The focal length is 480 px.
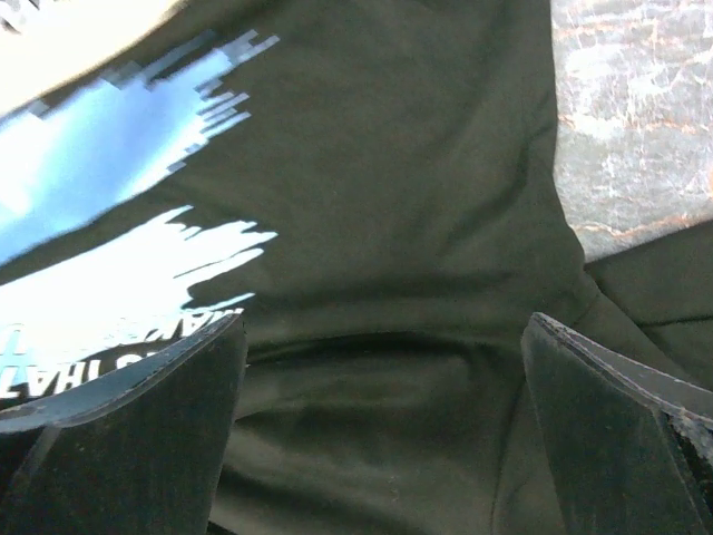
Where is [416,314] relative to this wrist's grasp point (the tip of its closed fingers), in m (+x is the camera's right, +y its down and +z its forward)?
(0.014, 0.001, 0.031)

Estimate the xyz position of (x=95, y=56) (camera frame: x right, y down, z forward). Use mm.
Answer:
(-109, -89, 209)

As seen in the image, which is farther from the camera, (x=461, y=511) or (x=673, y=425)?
(x=461, y=511)

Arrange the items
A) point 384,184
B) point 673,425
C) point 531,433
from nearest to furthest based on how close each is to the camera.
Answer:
point 673,425 < point 531,433 < point 384,184

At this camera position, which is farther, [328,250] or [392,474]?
[328,250]

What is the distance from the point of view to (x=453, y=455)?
173 millimetres

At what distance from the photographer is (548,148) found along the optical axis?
0.20 meters

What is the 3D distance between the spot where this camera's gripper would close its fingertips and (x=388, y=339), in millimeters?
36

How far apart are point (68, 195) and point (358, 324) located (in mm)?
130

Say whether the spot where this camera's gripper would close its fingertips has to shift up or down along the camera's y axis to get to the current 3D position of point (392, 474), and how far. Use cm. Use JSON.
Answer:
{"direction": "down", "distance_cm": 5.8}

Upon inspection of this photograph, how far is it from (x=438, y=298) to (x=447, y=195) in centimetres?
4.0

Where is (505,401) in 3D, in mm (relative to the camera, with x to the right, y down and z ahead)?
(53, 48, 168)

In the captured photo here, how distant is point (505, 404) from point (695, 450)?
10.8cm

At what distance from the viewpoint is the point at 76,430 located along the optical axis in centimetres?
7.2

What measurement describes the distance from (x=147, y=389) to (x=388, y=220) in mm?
119

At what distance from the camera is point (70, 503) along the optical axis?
0.07m

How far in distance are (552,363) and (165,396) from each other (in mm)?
91

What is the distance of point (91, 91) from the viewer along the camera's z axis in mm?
206

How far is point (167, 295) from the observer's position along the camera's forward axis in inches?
7.78

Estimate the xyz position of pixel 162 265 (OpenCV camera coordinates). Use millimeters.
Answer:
(-78, -1, 200)

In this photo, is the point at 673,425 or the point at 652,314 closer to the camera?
the point at 673,425

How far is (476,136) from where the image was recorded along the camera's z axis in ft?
0.63

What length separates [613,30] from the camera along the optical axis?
0.653 ft

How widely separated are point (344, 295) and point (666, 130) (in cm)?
15.2

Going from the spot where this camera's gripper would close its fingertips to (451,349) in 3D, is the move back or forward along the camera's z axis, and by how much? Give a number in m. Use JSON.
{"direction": "forward", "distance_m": 0.027}

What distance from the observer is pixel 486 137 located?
193 millimetres

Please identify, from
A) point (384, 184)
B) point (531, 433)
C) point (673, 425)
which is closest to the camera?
point (673, 425)
